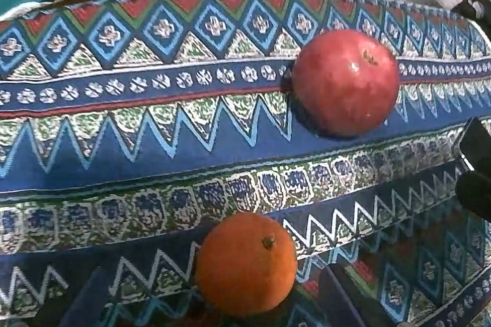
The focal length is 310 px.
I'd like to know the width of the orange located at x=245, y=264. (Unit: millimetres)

43 mm

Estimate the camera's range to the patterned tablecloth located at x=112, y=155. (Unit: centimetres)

16.2 cm

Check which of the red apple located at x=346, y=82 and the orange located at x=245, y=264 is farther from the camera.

the red apple

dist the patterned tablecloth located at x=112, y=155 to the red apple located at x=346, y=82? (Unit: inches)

5.3 in

